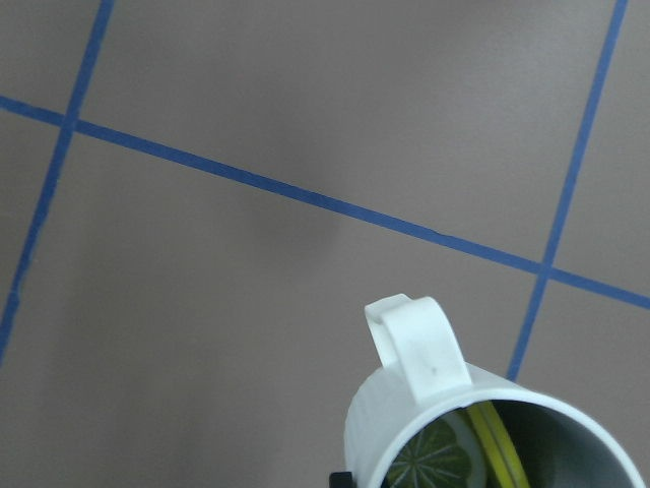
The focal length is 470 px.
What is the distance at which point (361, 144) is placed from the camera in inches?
14.98

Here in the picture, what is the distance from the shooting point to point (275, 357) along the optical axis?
378 mm

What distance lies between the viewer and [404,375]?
150 mm

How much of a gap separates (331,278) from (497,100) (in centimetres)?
20.0

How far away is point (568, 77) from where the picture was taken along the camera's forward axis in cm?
39.5

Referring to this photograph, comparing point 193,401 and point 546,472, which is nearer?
point 546,472

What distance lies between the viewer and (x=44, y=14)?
356mm

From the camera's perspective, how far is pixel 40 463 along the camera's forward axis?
36.4 cm

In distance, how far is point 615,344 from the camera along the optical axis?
0.404m

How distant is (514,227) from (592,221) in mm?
69

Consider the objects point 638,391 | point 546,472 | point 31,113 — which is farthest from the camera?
point 638,391

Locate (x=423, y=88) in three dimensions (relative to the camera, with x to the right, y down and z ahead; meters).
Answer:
(0.079, -0.128, 0.384)

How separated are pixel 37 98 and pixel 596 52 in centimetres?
45.2

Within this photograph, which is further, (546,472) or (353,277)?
(353,277)

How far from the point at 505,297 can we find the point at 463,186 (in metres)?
0.099

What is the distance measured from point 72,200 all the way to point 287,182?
16.5 cm

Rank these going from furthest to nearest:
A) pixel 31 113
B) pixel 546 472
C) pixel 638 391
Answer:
pixel 638 391 → pixel 31 113 → pixel 546 472

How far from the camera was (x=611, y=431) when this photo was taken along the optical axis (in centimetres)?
40.6

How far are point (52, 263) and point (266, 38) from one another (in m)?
0.241

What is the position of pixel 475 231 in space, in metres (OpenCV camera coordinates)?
(0.124, -0.013, 0.391)

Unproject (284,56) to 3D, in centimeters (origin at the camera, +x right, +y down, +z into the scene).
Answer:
(-3.2, -15.0, 37.3)

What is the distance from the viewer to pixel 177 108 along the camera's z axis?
367 millimetres

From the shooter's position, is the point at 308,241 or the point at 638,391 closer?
the point at 308,241
